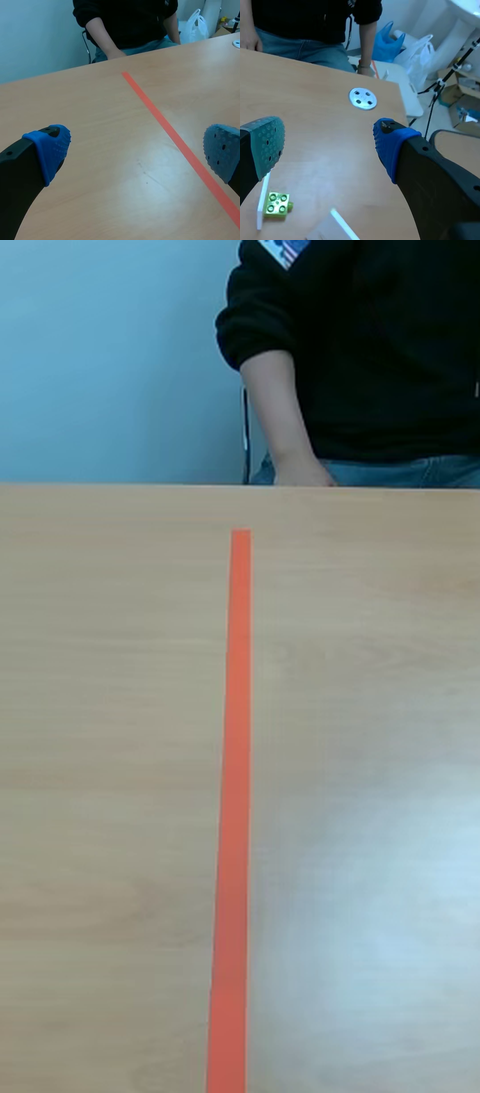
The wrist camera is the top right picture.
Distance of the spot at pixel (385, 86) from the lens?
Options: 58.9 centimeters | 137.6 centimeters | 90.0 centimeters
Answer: 58.9 centimeters
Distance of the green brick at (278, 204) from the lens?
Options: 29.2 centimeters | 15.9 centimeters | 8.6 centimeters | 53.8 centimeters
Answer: 29.2 centimeters
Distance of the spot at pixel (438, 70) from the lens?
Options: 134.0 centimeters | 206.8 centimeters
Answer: 206.8 centimeters
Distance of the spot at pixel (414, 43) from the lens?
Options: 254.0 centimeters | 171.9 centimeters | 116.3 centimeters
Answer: 171.9 centimeters
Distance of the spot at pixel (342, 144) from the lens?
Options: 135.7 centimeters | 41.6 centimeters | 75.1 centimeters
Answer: 41.6 centimeters
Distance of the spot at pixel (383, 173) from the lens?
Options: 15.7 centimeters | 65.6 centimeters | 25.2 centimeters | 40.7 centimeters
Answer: 40.7 centimeters
